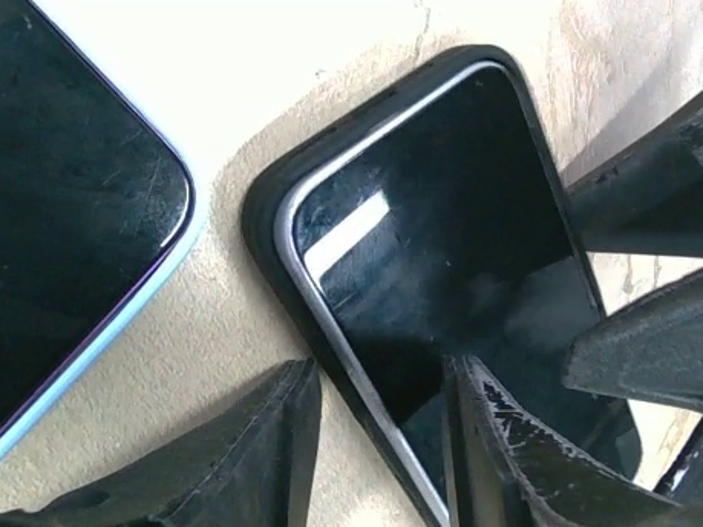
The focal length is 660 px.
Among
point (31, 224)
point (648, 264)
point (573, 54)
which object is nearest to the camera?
point (31, 224)

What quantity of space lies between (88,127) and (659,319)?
0.355 feet

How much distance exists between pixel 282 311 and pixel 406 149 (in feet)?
0.148

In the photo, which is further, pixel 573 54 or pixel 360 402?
pixel 573 54

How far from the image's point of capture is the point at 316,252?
5.23 inches

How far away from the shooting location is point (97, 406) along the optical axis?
0.129 metres

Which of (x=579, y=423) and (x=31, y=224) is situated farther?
(x=579, y=423)

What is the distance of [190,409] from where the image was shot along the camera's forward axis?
140mm

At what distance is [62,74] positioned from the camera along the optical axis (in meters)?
0.104

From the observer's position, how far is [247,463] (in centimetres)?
9.0

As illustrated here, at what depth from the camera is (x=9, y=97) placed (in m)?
0.101

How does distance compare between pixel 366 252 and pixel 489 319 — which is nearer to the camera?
pixel 366 252

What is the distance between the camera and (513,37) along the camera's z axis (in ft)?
0.574

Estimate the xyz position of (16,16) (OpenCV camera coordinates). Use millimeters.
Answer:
(-48, -36, 100)

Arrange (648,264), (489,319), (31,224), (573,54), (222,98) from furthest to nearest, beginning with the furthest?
1. (648,264)
2. (573,54)
3. (489,319)
4. (222,98)
5. (31,224)

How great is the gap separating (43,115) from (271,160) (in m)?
0.047

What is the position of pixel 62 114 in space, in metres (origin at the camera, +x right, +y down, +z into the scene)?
(-0.044, -0.023, 0.106)

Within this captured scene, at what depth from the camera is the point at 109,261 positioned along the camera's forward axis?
0.114 metres

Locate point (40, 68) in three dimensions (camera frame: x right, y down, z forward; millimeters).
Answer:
(-46, -29, 103)

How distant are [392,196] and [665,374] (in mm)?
68

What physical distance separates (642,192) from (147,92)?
0.126 m

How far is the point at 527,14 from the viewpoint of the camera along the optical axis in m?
0.177
